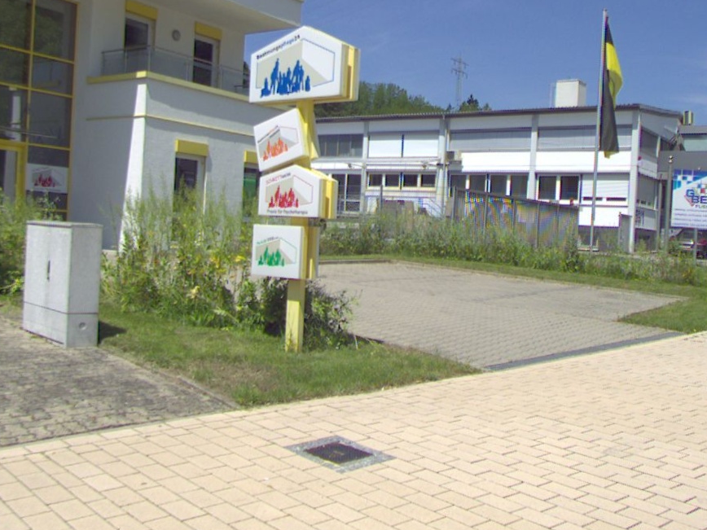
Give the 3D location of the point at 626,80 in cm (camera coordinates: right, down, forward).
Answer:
(843, -552, 2511)

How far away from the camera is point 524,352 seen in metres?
9.21

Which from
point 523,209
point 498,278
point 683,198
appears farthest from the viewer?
point 523,209

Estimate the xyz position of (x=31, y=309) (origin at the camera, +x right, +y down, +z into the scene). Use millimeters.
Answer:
(-3317, 442, 8242)

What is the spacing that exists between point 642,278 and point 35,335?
14719mm

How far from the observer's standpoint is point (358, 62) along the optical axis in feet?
25.3

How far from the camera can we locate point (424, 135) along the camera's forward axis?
4450cm

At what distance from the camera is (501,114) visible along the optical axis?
137 feet

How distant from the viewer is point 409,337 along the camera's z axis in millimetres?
9552

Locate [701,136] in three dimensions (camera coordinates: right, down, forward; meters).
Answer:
(18.52, -6.62, 43.42)

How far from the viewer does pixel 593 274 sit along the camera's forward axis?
1931 cm

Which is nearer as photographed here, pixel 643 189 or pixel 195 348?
pixel 195 348

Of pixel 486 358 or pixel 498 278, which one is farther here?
pixel 498 278

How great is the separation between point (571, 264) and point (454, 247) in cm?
321

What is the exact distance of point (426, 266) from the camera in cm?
2037

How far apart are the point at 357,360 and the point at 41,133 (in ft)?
45.0

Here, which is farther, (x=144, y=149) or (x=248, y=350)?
(x=144, y=149)

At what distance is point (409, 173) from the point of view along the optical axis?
159ft

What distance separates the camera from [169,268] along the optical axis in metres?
9.46

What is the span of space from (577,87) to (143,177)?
140 ft

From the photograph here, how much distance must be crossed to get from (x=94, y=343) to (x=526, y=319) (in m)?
6.42

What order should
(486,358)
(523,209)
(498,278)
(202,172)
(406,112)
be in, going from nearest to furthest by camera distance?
1. (486,358)
2. (498,278)
3. (202,172)
4. (523,209)
5. (406,112)

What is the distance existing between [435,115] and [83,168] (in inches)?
1068
